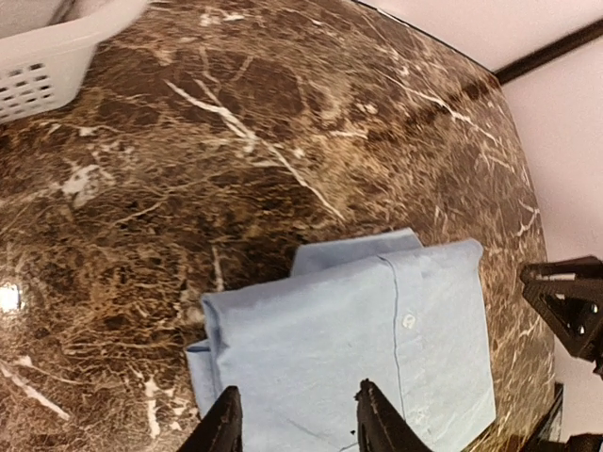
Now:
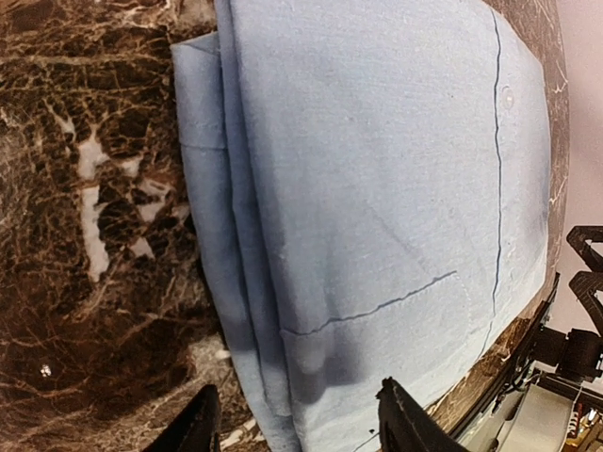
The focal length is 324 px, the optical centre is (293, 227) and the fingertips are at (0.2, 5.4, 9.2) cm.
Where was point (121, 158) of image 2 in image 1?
[164, 389]
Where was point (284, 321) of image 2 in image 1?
out of view
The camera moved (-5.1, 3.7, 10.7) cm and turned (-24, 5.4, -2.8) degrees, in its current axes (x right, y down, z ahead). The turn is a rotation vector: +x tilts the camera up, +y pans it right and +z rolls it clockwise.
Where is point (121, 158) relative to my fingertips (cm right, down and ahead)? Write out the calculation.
Match in image 1: (164, 389)
Lens distortion: too large to triangulate
Estimated depth: about 7.7 cm
Right of the camera: about -4.6 cm
Down from the camera: about -1.8 cm
Offset = (right, down, depth) - fingertips = (-4.6, -1.8, 7.7) - (0.2, 5.4, 9.2) = (-4.8, -7.2, -1.5) cm
Between the fingers? no
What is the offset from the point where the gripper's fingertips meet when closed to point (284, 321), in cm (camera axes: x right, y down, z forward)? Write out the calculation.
Match in image 1: out of view, so can't triangulate
Estimated depth: about 10.5 cm
Right of the camera: about -0.3 cm
Down from the camera: about 3.2 cm
Offset = (right, down, depth) - fingertips = (-0.3, 3.2, 10.5) - (0.2, 5.4, 9.2) = (-0.5, -2.2, 1.3) cm
Between the fingers? no
